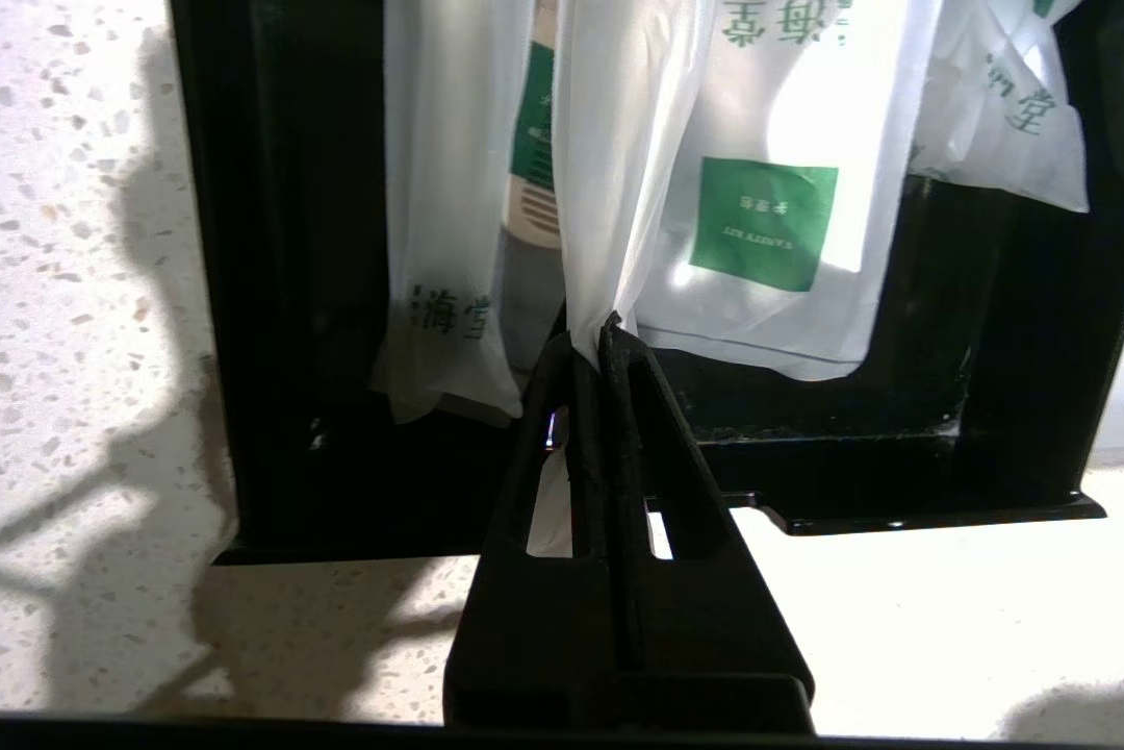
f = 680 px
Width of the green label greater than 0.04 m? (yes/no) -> No
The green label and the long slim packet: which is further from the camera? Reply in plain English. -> Of the green label and the long slim packet, the camera is farther from the green label.
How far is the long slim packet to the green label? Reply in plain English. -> As the crow flies, the long slim packet to the green label is 0.045 m.
